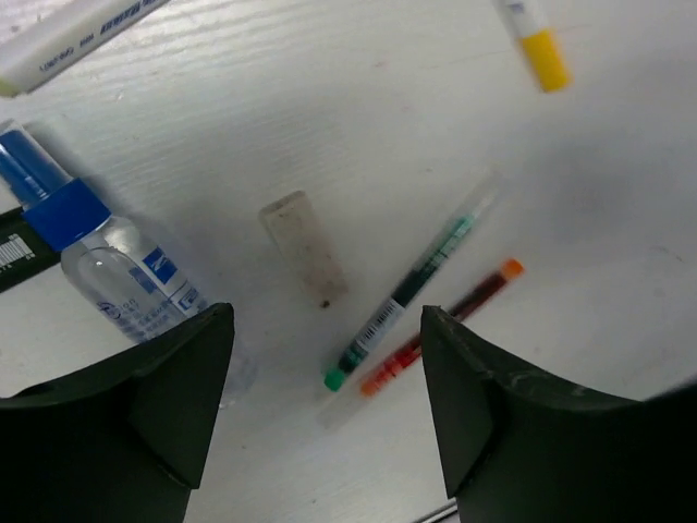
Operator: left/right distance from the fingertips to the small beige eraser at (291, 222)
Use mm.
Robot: left 16
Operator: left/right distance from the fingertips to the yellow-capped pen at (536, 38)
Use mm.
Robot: right 92
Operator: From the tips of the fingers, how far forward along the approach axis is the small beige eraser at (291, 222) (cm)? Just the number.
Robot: 4.8
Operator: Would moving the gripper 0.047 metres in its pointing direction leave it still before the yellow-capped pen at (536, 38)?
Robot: Yes.
